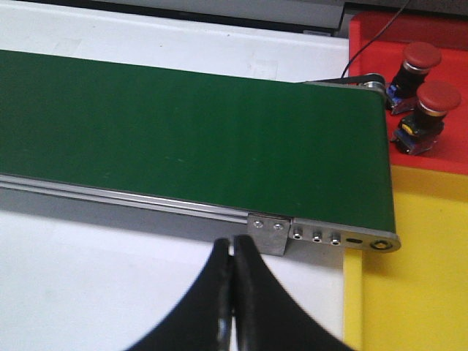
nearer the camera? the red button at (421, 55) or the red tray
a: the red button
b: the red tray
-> a: the red button
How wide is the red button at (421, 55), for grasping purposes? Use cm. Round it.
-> 4 centimetres
